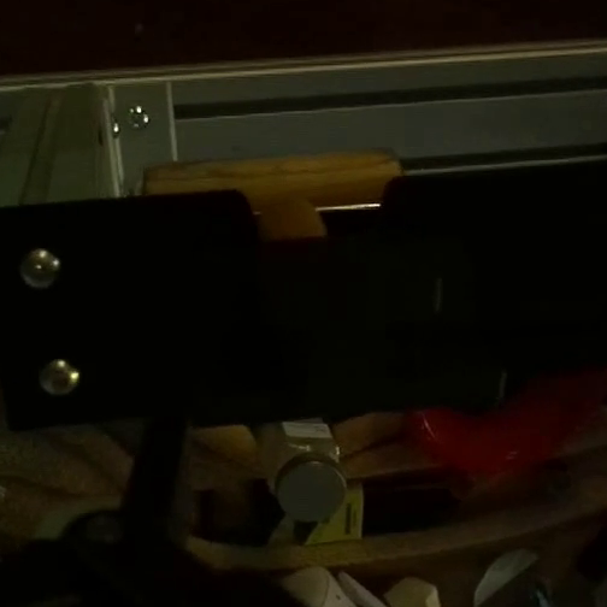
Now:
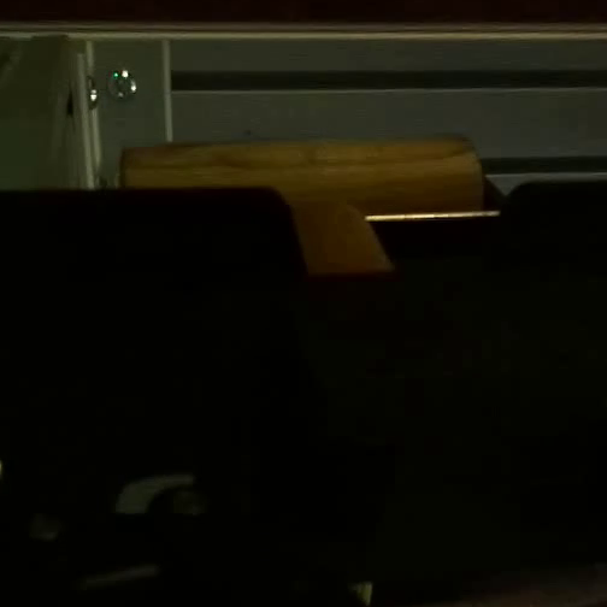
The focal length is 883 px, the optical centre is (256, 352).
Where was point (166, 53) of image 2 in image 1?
[169, 92]
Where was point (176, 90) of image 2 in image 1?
[179, 120]
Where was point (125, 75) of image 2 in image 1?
[139, 110]
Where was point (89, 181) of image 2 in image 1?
[116, 191]
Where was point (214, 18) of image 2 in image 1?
[206, 60]
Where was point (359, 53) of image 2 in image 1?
[318, 82]
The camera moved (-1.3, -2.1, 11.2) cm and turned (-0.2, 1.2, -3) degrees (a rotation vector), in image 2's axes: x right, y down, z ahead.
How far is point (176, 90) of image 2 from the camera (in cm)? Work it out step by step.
Same point in image 1: (179, 120)
Lens distortion: small
Corrected for the turn = (179, 120) rotated by (0.2, -1.2, 3) degrees = (173, 112)
Disparity in y = 112 - 90 = 22 px
Pixels from centre = 112 - 352 = -240 px
Depth = (focal length * move down - pixels from centre * move ahead) / disparity = (883 * (-2.1) - (-240) * 11.2) / 22 = (-1854.3 - (-2688)) / 22 = 833.7 / 22 = 37.9 cm
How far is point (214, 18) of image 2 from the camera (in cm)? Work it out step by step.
Same point in image 1: (206, 60)
Lens distortion: small
Corrected for the turn = (206, 60) rotated by (0.2, -1.2, 3) degrees = (203, 54)
Disparity in y = 54 - 18 = 36 px
Pixels from centre = 54 - 352 = -298 px
Depth = (focal length * move down - pixels from centre * move ahead) / disparity = (883 * (-2.1) - (-298) * 11.2) / 36 = (-1854.3 - (-3337.6)) / 36 = 1483.3 / 36 = 41.2 cm
